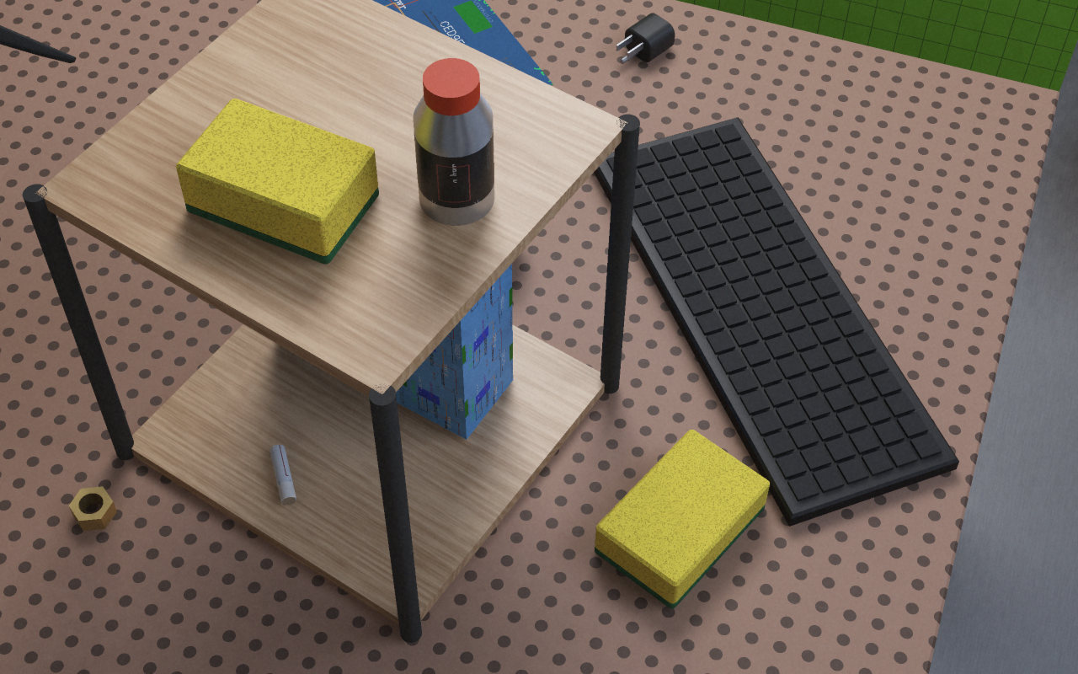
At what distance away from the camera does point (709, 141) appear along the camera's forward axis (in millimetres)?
1302

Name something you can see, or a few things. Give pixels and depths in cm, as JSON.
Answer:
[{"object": "bottle", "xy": [454, 144], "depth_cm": 86.1}, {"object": "sponge", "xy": [680, 518], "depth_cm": 107.0}]

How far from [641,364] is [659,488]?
13.2 cm

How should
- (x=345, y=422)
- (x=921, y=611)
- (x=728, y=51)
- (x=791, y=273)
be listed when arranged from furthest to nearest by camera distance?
1. (x=728, y=51)
2. (x=791, y=273)
3. (x=345, y=422)
4. (x=921, y=611)

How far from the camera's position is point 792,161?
131.3cm

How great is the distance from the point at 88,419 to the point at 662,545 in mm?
420

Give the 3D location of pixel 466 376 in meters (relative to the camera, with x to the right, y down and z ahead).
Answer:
(-0.048, 0.026, 1.079)

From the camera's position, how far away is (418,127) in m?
0.867

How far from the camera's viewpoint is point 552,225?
1.269 m

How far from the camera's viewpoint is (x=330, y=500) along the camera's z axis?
3.619ft

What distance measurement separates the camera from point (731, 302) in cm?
120.2

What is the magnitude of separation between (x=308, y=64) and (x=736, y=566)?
432 millimetres

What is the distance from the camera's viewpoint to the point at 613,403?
3.826 feet

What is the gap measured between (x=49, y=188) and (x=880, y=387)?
58.4cm

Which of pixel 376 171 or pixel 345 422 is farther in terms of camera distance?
pixel 345 422

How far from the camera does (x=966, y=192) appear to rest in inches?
50.92

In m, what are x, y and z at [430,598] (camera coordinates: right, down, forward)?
(-0.071, 0.171, 1.058)

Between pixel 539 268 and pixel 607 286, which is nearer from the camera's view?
pixel 607 286
